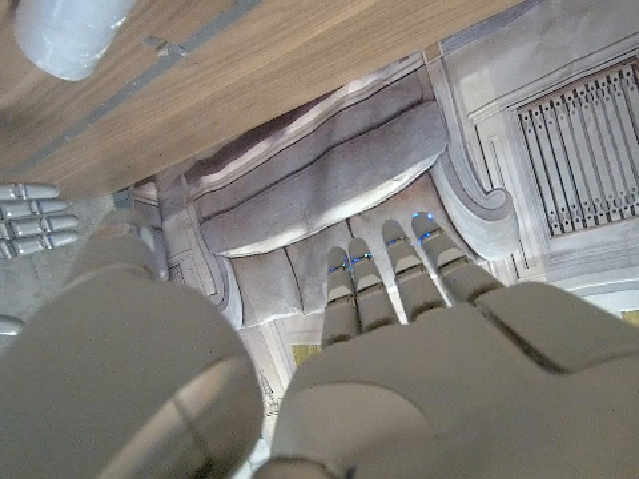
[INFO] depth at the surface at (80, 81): 32.0cm
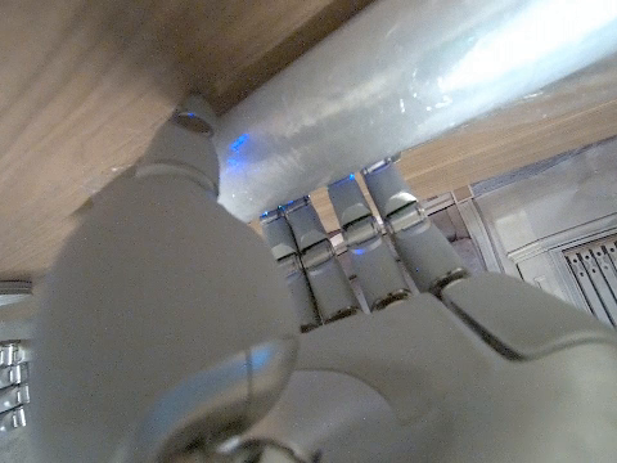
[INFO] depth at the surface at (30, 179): 13.5cm
